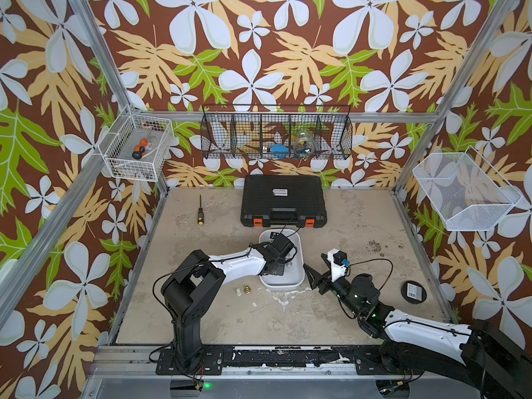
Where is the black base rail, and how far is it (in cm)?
(365, 360), 72.7 cm
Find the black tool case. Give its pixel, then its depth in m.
(274, 200), 1.104 m
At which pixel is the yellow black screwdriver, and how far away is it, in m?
(200, 212), 1.112 m
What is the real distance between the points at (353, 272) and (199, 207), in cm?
73.2
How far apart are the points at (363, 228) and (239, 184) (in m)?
0.626
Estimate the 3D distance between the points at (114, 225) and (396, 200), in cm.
126.0
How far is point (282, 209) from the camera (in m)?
1.053
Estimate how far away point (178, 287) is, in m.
0.507
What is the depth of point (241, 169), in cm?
118.3
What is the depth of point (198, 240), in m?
1.048
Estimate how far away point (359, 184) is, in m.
1.261
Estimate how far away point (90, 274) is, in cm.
74.1
